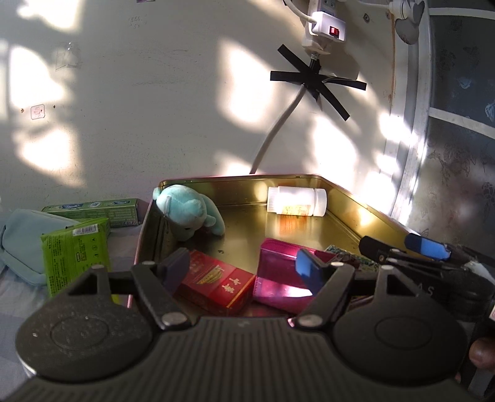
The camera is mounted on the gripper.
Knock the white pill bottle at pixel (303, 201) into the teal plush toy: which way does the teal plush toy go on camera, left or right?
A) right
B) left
B) left
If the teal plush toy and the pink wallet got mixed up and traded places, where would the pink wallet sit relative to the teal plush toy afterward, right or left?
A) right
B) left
B) left
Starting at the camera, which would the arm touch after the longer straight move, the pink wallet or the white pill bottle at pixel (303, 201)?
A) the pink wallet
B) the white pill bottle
B) the white pill bottle
